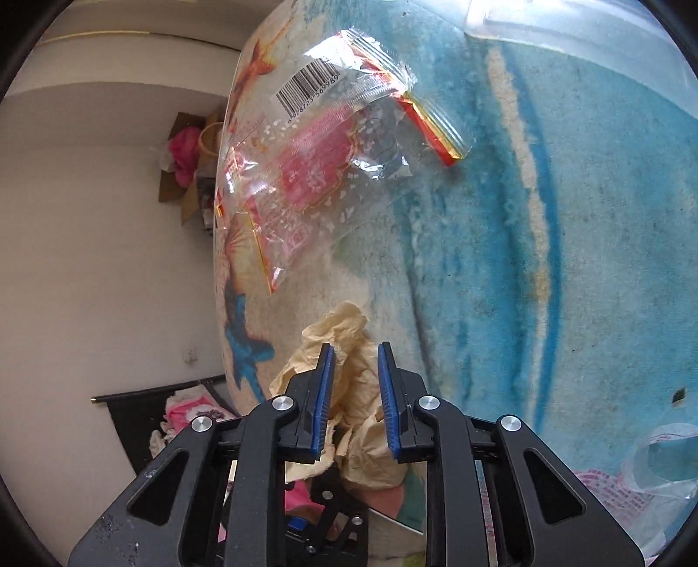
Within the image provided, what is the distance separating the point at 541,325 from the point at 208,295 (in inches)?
61.64

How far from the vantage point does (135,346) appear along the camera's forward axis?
1.049 metres

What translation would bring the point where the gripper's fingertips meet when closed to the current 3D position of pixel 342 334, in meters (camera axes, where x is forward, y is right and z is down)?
(0.002, -0.008, -0.014)

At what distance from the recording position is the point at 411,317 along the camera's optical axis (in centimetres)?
11.1

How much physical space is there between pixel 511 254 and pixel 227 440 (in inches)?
4.30

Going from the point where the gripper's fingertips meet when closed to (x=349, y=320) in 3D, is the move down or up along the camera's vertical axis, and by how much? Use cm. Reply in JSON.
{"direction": "up", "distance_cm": 2.1}

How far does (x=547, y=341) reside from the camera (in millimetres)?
73

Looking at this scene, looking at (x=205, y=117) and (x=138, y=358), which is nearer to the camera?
(x=205, y=117)

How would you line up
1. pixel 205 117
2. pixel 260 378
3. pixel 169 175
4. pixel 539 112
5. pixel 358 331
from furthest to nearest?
pixel 169 175
pixel 205 117
pixel 260 378
pixel 358 331
pixel 539 112

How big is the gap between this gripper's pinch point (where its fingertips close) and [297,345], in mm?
59

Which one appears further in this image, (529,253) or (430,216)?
(430,216)

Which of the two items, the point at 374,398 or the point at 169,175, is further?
the point at 169,175

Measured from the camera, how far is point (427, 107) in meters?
0.095

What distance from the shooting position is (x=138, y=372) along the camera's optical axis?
1.058m

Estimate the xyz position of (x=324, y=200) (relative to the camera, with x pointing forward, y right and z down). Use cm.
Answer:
(14.3, -1.8, -4.9)

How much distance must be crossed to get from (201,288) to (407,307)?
1.502 metres

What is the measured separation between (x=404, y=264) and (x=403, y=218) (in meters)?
0.020

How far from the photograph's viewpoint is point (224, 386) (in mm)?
1379

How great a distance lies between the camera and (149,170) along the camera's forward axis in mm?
1001

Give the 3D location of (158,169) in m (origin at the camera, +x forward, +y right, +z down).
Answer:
(1.031, -1.058, -0.635)

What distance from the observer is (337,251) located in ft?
0.459

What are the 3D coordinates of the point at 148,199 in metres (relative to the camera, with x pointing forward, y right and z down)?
(1.040, -1.097, -0.464)

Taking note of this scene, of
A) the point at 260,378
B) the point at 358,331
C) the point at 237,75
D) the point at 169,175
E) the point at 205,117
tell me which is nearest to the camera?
the point at 358,331

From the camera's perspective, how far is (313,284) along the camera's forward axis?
0.509 feet

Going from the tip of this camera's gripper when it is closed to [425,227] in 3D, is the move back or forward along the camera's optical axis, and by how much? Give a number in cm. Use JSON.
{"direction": "back", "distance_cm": 2.5}

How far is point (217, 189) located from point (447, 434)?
33.7 centimetres

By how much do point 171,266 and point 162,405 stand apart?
0.779 m
